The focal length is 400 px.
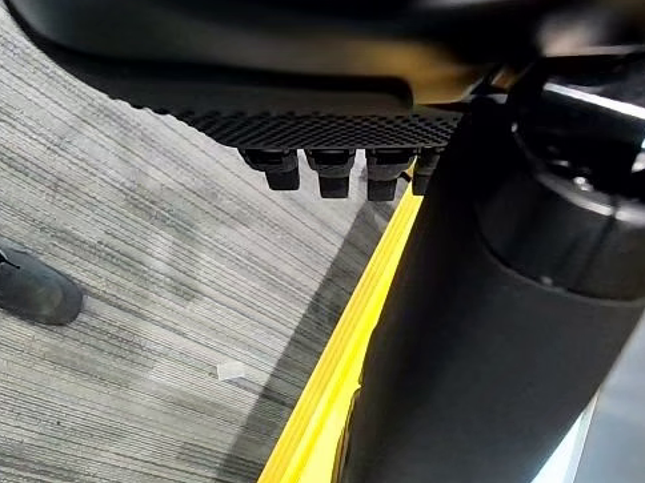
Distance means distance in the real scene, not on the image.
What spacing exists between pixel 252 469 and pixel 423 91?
0.750 m

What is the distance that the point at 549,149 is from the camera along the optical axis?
45 mm

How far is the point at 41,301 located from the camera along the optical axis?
1.696ft

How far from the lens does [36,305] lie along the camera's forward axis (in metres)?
0.515

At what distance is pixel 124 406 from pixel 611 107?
66.6 centimetres

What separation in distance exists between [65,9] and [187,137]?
1.917 feet

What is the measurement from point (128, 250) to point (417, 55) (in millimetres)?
593

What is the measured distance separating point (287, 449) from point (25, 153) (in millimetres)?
475

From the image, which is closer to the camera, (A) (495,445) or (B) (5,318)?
(A) (495,445)

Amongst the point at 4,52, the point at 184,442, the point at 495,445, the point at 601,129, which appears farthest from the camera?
the point at 184,442

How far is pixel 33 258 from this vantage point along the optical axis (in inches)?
20.54

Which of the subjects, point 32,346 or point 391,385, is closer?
point 391,385

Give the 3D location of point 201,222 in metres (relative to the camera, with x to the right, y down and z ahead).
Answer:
(-0.175, -0.028, 0.617)

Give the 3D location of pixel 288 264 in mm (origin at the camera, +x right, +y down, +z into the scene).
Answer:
(-54, 38, 690)

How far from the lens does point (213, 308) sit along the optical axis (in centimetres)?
63.6

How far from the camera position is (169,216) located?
59.6cm

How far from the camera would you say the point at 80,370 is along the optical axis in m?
0.561

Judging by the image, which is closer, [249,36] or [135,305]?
[249,36]

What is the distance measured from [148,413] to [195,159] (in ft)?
1.202

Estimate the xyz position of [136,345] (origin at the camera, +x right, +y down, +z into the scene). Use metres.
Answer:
(-0.252, 0.142, 0.590)

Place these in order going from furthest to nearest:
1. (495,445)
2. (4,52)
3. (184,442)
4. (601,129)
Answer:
(184,442)
(4,52)
(495,445)
(601,129)

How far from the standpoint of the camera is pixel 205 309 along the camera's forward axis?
0.630m

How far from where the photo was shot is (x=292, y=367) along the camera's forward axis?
2.324 ft
